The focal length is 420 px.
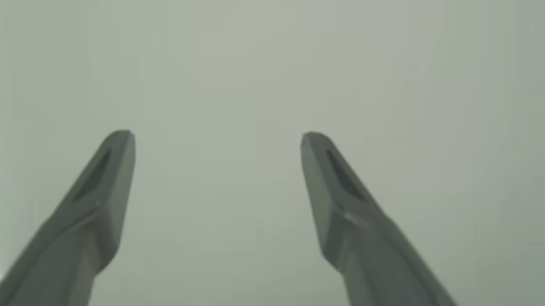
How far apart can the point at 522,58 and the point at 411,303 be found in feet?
1.622

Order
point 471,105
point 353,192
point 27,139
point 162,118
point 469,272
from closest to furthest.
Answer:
point 353,192
point 471,105
point 469,272
point 162,118
point 27,139

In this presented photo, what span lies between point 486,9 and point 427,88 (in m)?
0.104

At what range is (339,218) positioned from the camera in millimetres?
85

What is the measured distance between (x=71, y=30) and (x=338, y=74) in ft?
1.346

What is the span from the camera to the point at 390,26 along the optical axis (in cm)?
50.3

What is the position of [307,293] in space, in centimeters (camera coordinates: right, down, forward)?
(4.4, 19.1, 61.3)

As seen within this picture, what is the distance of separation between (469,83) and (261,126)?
24.7 centimetres

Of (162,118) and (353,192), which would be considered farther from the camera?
(162,118)

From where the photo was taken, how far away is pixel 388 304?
72mm

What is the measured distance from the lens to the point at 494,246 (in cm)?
53.9

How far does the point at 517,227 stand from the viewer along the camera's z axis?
20.77 inches

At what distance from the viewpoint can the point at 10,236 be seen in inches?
29.29

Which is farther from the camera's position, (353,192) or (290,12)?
(290,12)

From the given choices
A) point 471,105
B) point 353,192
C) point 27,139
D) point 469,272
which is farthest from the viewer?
point 27,139

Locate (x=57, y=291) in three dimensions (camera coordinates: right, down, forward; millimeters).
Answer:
(-34, 23, 65)

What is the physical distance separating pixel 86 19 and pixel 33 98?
0.179 metres

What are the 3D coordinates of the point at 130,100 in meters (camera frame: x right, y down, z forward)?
(-0.217, -0.078, 0.610)

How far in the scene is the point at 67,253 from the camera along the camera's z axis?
7.0 cm

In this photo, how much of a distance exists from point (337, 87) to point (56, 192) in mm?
504

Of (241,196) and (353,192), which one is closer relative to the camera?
(353,192)

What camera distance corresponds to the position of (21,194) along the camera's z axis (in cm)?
71.2

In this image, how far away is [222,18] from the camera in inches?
21.49
